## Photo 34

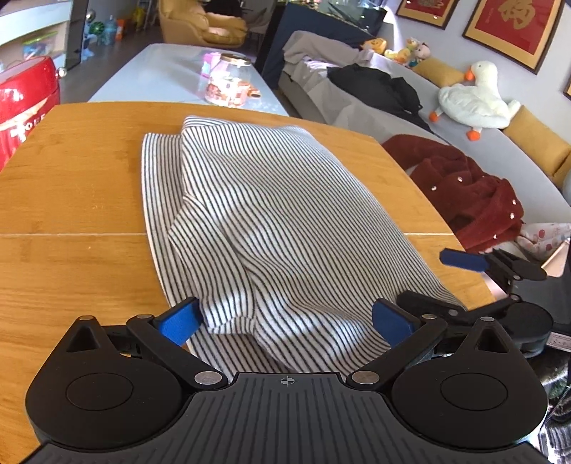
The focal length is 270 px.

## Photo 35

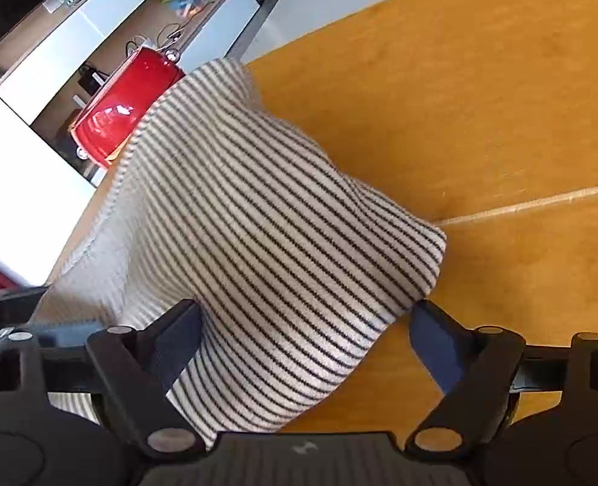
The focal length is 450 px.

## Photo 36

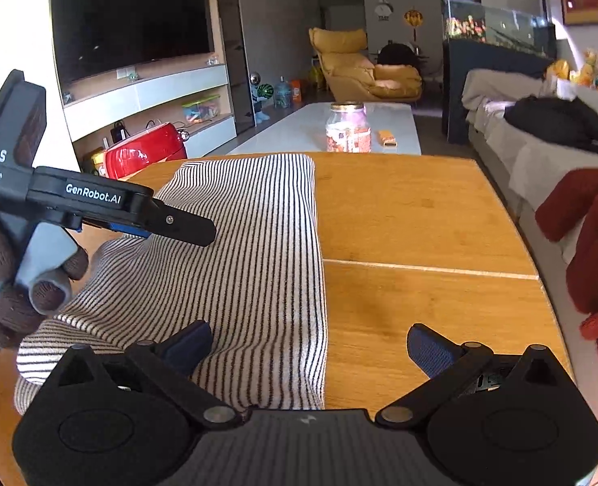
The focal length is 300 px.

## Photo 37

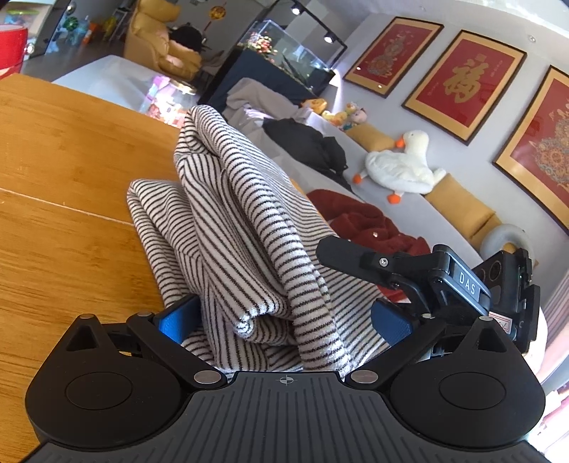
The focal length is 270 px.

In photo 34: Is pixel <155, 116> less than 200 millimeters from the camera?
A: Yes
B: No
B: No

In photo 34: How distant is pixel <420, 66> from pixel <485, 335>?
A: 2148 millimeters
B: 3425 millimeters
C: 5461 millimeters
A: 2148 millimeters

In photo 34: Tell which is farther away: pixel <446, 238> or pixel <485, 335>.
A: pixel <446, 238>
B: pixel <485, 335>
A: pixel <446, 238>

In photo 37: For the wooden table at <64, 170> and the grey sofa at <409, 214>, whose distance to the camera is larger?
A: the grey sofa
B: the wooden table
A: the grey sofa

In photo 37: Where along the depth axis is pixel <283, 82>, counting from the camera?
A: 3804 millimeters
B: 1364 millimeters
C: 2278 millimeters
C: 2278 millimeters

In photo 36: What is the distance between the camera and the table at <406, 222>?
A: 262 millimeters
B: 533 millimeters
A: 262 millimeters

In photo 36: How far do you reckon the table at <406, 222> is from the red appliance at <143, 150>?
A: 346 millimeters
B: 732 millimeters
B: 732 millimeters

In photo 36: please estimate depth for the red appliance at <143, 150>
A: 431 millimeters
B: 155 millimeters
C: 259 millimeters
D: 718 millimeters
D: 718 millimeters

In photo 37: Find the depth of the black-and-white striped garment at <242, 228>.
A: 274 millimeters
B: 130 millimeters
B: 130 millimeters

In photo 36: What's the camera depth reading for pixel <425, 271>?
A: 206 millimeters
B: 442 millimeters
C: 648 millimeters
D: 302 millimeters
A: 206 millimeters

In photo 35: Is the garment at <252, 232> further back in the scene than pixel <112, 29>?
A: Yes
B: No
B: No

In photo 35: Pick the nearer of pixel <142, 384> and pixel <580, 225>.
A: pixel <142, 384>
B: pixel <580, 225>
A: pixel <142, 384>

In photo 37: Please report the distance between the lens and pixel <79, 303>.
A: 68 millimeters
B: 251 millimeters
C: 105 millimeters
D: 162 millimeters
C: 105 millimeters

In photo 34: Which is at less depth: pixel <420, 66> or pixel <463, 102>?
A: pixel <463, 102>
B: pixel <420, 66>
A: pixel <463, 102>

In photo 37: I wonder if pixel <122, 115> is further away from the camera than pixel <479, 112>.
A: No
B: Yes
A: No

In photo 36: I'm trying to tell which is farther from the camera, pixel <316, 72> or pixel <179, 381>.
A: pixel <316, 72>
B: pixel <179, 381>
A: pixel <316, 72>

